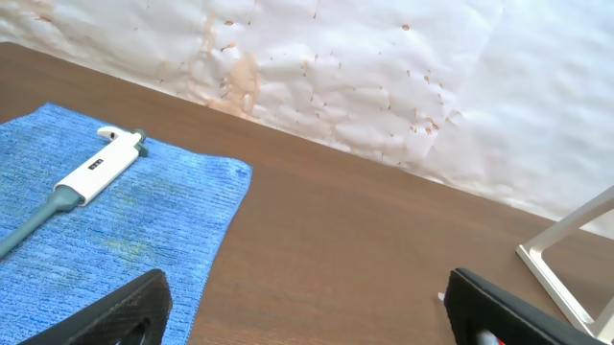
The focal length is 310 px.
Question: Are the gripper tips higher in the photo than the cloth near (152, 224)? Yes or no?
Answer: No.

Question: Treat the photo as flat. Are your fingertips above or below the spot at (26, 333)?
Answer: The fingertips appear above the spot at (26, 333) in the photo.

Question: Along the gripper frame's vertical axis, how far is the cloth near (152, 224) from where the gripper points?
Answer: It's 0.110 m down.

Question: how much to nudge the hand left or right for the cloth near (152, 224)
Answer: Just about 0.161 m left.

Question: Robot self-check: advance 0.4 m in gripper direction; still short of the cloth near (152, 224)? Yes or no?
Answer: No

